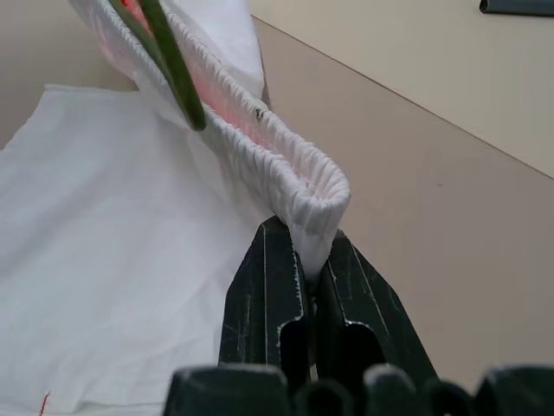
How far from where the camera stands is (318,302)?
0.068m

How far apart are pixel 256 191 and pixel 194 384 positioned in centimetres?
4.9

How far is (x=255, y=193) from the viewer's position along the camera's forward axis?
88 mm

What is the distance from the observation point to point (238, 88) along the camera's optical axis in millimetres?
91

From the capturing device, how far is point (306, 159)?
0.075 m

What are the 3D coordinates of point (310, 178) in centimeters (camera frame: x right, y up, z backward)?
(0.8, 0.6, -7.4)

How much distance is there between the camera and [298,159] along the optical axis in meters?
0.077

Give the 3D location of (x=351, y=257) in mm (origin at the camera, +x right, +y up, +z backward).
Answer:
(15, -10, -68)

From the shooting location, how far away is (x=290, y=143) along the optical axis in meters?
0.079

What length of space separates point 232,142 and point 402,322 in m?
0.057

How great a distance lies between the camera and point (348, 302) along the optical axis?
0.199 feet

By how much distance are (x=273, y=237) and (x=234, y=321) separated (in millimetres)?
19

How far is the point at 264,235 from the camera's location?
7.2 centimetres

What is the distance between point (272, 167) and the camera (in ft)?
0.248

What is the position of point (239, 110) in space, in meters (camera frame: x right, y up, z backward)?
(-0.009, 0.025, -0.090)

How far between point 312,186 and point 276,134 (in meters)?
0.018
